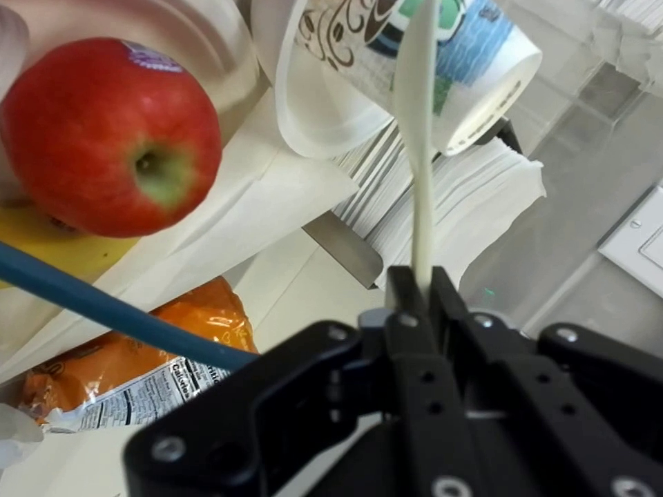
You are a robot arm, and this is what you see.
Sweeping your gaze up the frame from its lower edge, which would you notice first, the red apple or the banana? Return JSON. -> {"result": "the banana"}
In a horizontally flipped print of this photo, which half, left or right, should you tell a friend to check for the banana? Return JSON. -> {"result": "right"}
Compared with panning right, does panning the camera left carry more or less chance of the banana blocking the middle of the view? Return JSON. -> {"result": "more"}
